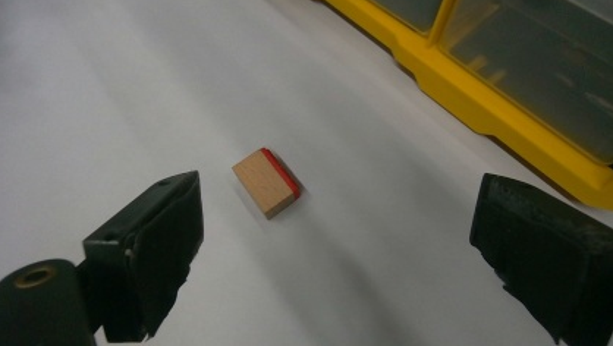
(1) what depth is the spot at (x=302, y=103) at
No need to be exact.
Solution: approx. 22 cm
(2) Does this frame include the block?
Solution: yes
